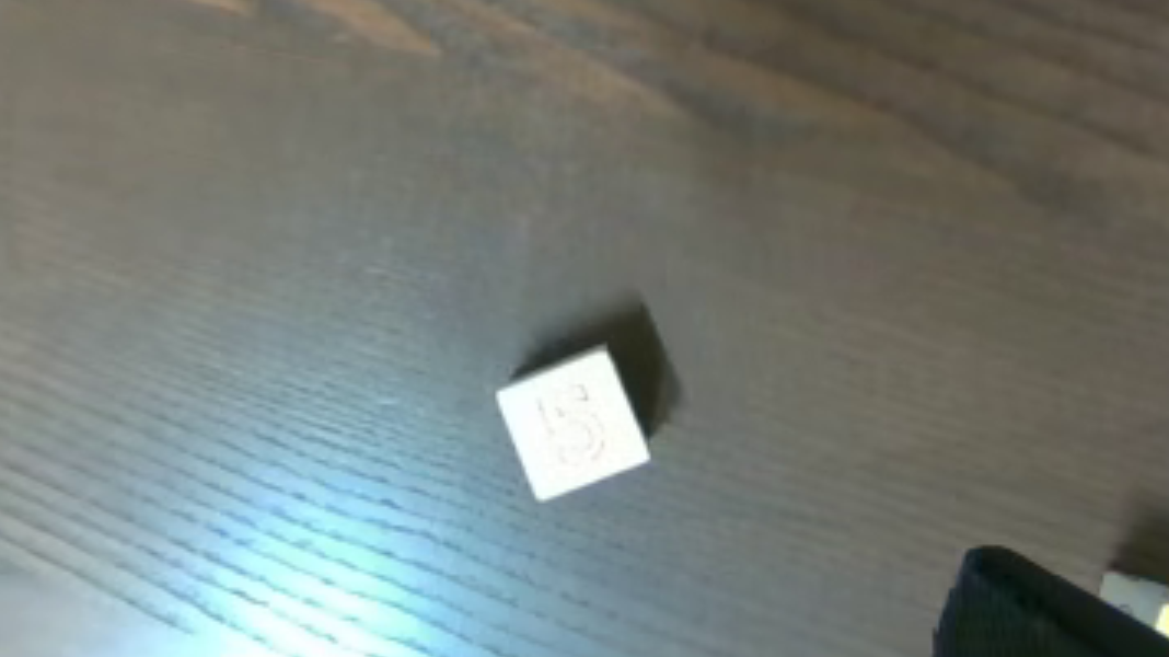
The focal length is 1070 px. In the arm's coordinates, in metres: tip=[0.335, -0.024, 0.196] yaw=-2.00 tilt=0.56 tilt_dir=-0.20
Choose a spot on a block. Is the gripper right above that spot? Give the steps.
Block: at (566, 405)
Where the gripper would land: (534, 418)
Gap right in the picture ≈ 0.008 m
Gap up in the picture ≈ 0.004 m
Picture right, in the arm's axes = (cos(yaw), sin(yaw)) = (cos(-2.00), sin(-2.00)) = (-0.416, -0.909)
Picture up, in the arm's axes = (-sin(yaw), cos(yaw)) = (0.909, -0.416)
Move = gap right × picture right + gap up × picture up = 0.008 × (-0.416, -0.909) + 0.004 × (0.909, -0.416) = (0.000, -0.009) m
New position = tip + move = (0.335, -0.024) + (0.000, -0.009) = (0.335, -0.033) m
Distance to move = √(0.000² + (-0.009)²) = 0.009 m
Lined up (within 0.02 m)? 0.009 < 0.02, so yes
